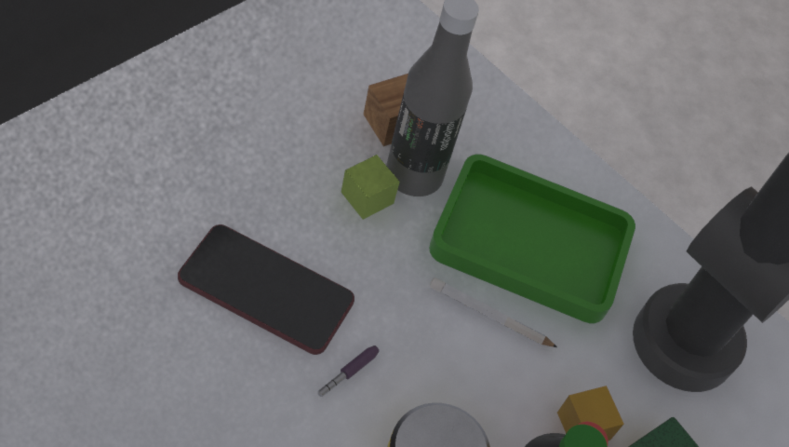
The real-world distance between the plug at pixel (351,369) and the tray at pixel (534,238) is approximately 24.0 cm.
Looking through the camera, the bottle at pixel (434,103) is about 92.1 cm away.
In the comparison between the tray at pixel (534,238) and the cube at pixel (591,411), the closer to the camera is the cube.
The segment joining the spot at pixel (783,434) and the bottle at pixel (434,103) has a length of 43.8 cm.
Looking through the camera, the plug at pixel (351,369) is about 90.7 cm away.
The camera sees the spot at pixel (449,190) at a depth of 104.6 cm.
Along the camera's viewing axis, the spot at pixel (595,271) is 101.4 cm out.
